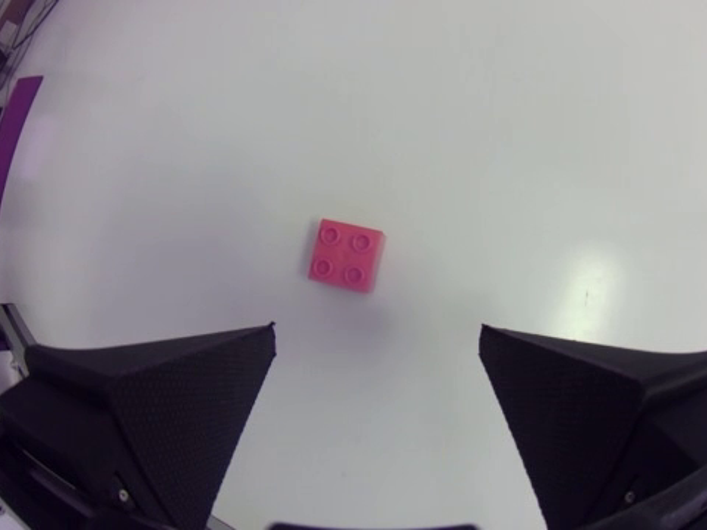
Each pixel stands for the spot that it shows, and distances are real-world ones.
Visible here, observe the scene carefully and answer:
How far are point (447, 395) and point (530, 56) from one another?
0.216 meters

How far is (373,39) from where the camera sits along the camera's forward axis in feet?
0.603

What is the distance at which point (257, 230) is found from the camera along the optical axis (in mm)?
194

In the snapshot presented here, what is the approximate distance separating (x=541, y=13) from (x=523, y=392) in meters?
0.246

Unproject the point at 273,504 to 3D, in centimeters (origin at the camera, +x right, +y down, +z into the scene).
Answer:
(-6.1, 17.1, 19.0)

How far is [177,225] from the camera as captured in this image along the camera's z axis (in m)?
0.207

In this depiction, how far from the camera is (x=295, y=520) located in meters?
0.187

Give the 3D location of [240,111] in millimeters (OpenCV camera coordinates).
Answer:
(-78, -102, 200)

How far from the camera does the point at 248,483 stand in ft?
0.637

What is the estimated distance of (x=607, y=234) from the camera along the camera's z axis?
0.502ft

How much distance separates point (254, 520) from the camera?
7.62 inches

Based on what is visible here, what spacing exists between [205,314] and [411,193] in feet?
0.483

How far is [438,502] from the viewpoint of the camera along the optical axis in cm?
16.8

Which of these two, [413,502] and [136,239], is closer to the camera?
[413,502]

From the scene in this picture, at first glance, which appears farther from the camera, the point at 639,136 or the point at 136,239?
the point at 136,239

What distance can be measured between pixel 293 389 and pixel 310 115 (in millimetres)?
165

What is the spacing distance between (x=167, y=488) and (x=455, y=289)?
0.513ft

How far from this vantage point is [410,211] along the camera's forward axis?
0.578 ft

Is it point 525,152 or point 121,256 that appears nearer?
point 525,152

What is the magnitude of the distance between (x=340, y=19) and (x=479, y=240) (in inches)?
7.01

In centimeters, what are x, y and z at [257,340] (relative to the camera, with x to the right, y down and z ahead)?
(-2.8, 2.2, 9.4)
